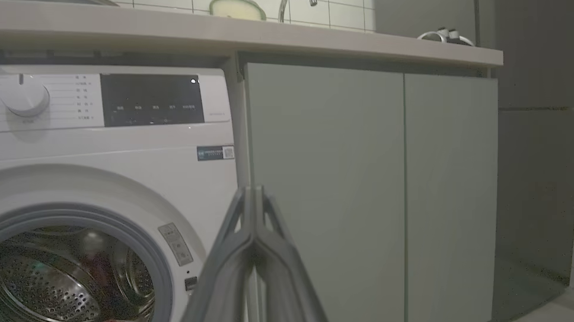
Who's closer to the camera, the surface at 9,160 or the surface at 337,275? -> The surface at 9,160.
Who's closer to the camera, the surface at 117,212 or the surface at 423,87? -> The surface at 117,212.
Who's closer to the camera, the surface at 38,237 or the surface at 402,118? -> The surface at 38,237.
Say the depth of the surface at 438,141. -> ~31.6 inches.
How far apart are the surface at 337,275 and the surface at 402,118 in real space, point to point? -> ~16.0 inches.
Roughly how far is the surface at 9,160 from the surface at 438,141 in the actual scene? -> ~35.5 inches.
